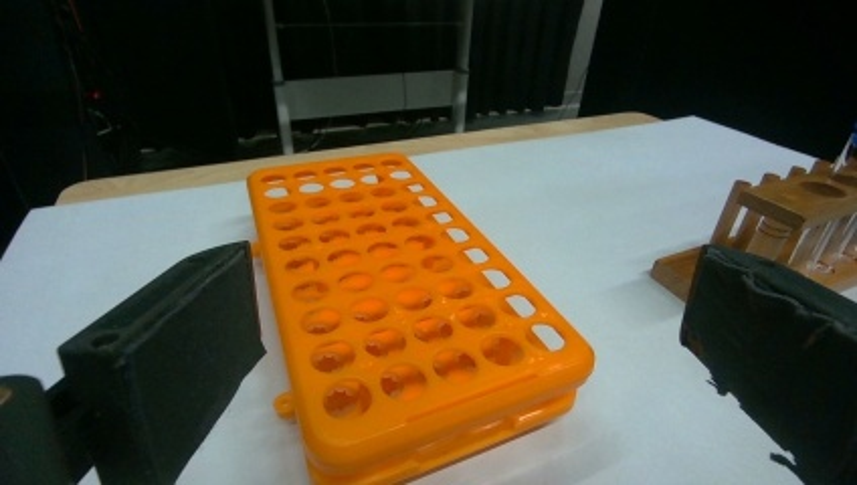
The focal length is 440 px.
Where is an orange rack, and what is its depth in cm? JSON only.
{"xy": [439, 360], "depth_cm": 18.6}
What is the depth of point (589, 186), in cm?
43.8
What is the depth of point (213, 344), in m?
0.074
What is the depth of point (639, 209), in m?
0.404
